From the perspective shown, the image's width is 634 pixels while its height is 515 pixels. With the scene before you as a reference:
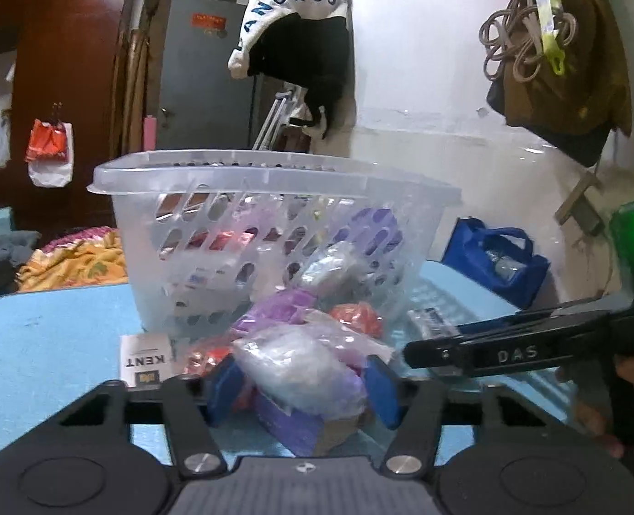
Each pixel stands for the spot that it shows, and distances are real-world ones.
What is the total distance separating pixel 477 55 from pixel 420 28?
0.918 feet

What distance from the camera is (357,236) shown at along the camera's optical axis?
24.8 centimetres

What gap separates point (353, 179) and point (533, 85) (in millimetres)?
451

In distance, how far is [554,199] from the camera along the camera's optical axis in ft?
1.99

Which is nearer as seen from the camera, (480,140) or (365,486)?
(365,486)

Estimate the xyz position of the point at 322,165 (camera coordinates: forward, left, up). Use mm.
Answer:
(391, -7, 108)

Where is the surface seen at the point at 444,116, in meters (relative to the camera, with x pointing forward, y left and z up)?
(0.883, -0.372, 0.414)

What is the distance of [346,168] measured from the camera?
0.40m

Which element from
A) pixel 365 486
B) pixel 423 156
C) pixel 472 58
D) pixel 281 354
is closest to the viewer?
pixel 365 486

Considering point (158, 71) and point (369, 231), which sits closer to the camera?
point (369, 231)

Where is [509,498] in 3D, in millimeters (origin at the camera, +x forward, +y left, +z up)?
(42, -36, -42)

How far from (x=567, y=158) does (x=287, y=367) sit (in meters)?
0.75

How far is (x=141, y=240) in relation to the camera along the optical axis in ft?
0.66

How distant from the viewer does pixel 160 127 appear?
88.39 inches

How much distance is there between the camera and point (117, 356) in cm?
20.4

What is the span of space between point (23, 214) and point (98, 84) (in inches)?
39.70

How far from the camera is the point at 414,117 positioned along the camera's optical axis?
39.23 inches

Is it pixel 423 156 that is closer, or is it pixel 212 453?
pixel 212 453

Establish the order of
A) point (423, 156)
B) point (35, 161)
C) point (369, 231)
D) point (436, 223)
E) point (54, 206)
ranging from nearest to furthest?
point (369, 231) → point (436, 223) → point (423, 156) → point (35, 161) → point (54, 206)

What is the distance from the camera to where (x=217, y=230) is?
0.21 meters

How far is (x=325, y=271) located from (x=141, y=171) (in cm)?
14.7

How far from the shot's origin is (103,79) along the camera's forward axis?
1.67 meters

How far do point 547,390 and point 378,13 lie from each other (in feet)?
4.50
